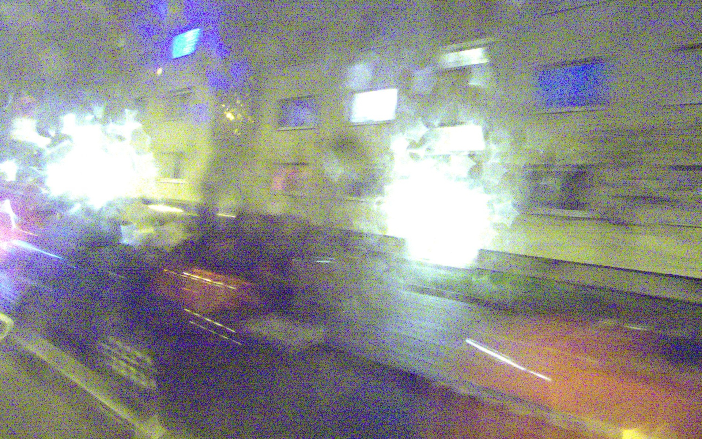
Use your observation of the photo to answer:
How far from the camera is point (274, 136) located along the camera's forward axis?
53.9 ft

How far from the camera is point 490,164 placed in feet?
36.1

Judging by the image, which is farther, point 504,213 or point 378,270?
point 504,213

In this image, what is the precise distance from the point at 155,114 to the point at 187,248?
59.3ft

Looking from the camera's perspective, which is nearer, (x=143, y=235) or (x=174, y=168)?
(x=143, y=235)

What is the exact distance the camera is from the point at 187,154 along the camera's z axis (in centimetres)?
1607

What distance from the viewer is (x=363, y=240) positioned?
1290cm

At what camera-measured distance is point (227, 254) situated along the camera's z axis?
10.2 feet

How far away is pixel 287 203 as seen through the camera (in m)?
15.8

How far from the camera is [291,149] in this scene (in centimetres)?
1579

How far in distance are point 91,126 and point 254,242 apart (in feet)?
81.6

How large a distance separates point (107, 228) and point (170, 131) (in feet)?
51.4

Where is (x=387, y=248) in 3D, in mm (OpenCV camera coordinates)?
(1268, 674, 13008)

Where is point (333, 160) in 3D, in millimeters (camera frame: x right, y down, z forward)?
(-764, -2660, 14384)

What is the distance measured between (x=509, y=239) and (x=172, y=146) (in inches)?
582

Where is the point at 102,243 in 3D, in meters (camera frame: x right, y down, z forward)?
(-2.15, 0.12, 3.09)

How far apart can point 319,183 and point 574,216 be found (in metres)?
9.03

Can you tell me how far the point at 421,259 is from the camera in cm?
1246

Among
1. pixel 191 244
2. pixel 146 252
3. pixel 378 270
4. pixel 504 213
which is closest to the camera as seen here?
pixel 191 244

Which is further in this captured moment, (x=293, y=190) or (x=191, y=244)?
(x=293, y=190)

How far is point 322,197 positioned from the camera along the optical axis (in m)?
14.7

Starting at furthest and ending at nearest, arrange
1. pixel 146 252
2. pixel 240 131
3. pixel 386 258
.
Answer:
pixel 240 131 > pixel 386 258 > pixel 146 252

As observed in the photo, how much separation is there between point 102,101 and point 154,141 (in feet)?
23.1
